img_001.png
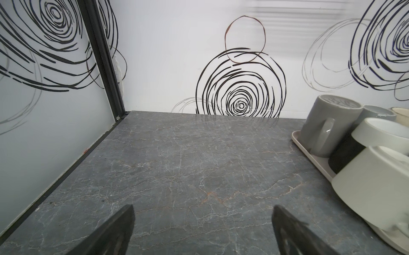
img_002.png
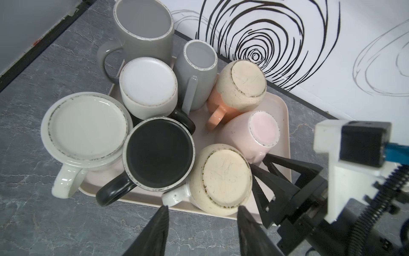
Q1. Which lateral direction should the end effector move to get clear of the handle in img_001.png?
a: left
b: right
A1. a: left

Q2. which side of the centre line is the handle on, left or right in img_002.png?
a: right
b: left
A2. b: left

